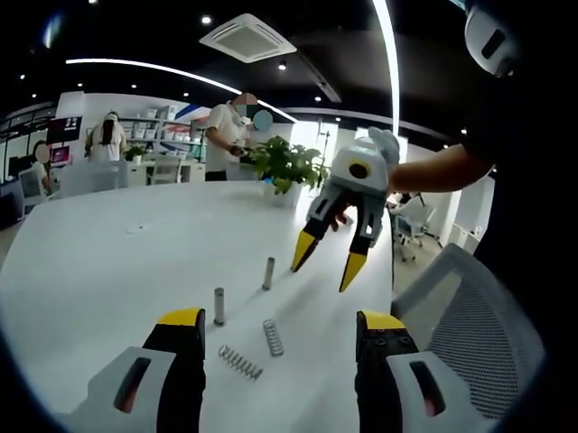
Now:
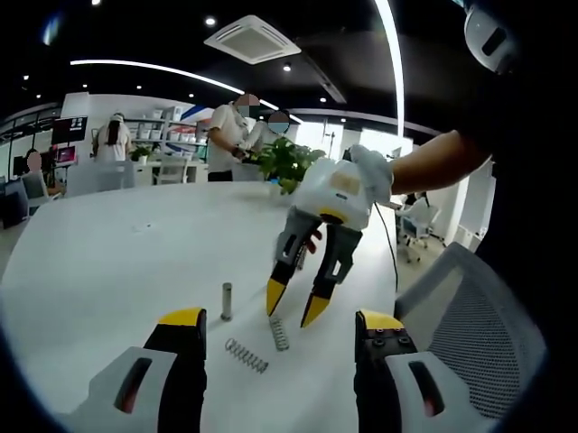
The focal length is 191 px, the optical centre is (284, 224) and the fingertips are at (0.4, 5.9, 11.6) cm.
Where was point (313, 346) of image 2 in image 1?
[310, 349]
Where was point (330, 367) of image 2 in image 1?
[327, 369]
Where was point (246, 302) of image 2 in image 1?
[240, 306]
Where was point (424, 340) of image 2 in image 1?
[423, 341]
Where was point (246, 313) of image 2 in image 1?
[239, 318]
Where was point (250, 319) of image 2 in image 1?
[244, 324]
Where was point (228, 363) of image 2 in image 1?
[221, 369]
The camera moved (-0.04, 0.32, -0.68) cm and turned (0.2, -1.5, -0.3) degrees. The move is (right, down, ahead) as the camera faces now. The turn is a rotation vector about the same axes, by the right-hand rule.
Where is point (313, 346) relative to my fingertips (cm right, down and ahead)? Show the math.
Same point in image 1: (310, 349)
Lens distortion: too large to triangulate
Depth ~ 20.5 cm
Right of the camera ~ 3.7 cm
Down from the camera ~ 15.6 cm
From the fingertips = (right, down, depth) - fingertips = (3.7, 15.6, 20.5) - (0.4, 5.9, 11.6) = (3.3, 9.7, 8.9) cm
Between the fingers? no
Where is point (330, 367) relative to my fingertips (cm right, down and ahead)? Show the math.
Same point in image 1: (327, 369)
Lens distortion: too large to triangulate
Depth ~ 17.4 cm
Right of the camera ~ 5.4 cm
Down from the camera ~ 16.9 cm
From the fingertips = (right, down, depth) - fingertips = (5.4, 16.9, 17.4) - (0.4, 5.9, 11.6) = (5.0, 11.0, 5.8) cm
Between the fingers? no
